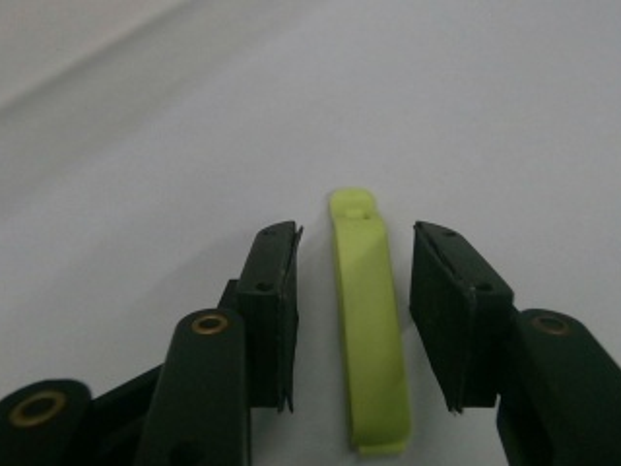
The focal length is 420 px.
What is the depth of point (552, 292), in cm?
11.7
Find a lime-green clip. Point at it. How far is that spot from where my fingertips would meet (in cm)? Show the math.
Where the fingertips would meet: at (349, 261), depth ~ 11.4 cm
Lime-green clip: at (373, 354), depth ~ 9.8 cm
Ahead = object depth - fingertip depth = 9.8 - 11.4 = -1.6 cm
Right of the fingertips ~ 0.4 cm
Down from the fingertips ~ 2.1 cm
Straight-line distance = sqrt(ahead**2 + right**2 + down**2) = sqrt((-1.6)**2 + 0.4**2 + 2.1**2) = 2.7 cm
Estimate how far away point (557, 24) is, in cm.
15.8
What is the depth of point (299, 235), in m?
0.12
